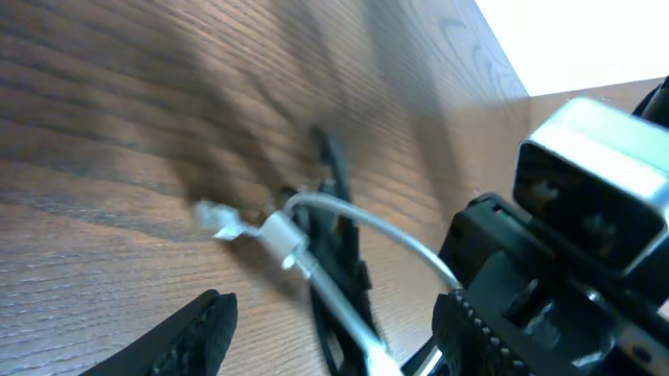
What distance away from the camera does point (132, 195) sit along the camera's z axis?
140 mm

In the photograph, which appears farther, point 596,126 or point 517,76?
point 517,76

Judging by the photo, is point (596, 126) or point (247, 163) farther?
point (247, 163)

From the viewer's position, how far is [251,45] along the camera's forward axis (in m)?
0.188

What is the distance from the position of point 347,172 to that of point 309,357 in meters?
0.133

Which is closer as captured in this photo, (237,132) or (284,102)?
(237,132)

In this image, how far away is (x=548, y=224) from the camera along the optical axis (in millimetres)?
120

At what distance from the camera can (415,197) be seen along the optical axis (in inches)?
14.16

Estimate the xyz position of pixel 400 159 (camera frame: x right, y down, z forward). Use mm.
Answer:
(62, -28, 333)

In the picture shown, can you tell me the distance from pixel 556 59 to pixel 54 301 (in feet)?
3.062

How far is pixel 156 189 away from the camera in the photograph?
0.485ft

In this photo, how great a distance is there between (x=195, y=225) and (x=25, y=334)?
0.069 metres

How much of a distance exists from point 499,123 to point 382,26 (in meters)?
0.464

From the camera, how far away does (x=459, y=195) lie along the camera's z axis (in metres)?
0.473

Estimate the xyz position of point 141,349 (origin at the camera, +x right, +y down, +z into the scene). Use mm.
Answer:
(-36, 29, 61)

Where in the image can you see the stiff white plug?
(274, 239)

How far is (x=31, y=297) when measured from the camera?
11.5 centimetres

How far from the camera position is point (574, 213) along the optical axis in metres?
0.104
